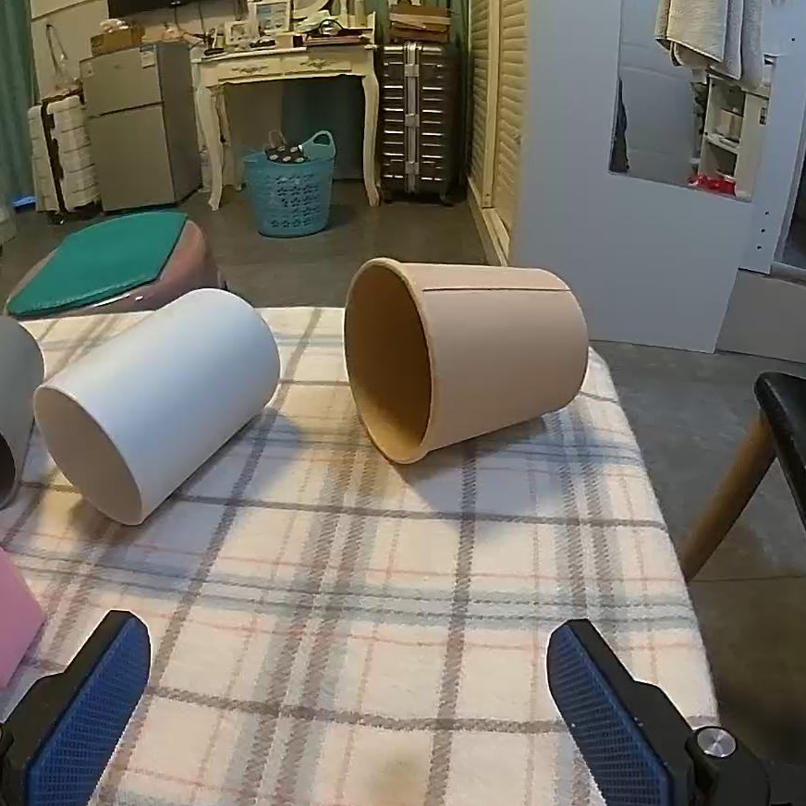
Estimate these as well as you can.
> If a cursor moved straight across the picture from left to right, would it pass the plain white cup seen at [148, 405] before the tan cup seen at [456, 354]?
yes
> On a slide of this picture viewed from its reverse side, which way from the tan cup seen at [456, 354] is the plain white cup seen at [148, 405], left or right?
right
